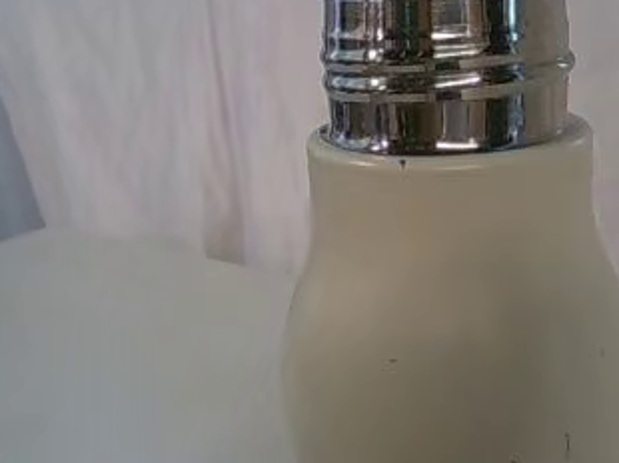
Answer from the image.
Q1. Give me the direct distance from point (x=58, y=252) to point (x=418, y=190). Answer in cm. Digits only.
A1. 69.5

Q2. Give me the direct distance from point (x=216, y=104) to point (x=26, y=422). Answer in cm. Digits only.
A2. 34.2

Q3. Give me the direct distance from point (x=84, y=310) to point (x=578, y=214). Answer in cm. Digits only.
A3. 54.3

Q4. How far off is point (x=616, y=224) from whoever took this picture in cm? Digits only.
A4. 49.6

Q5. Which of the two, point (x=578, y=214) or point (x=26, y=422), is further from the camera?
A5. point (x=26, y=422)

Q6. Is point (x=84, y=310) at a shallower depth than point (x=58, y=252)?
A6. Yes.

Q7. Tell me the distance from the viewpoint to point (x=418, y=190). Answer in cm. Digits only.
A7. 11.2

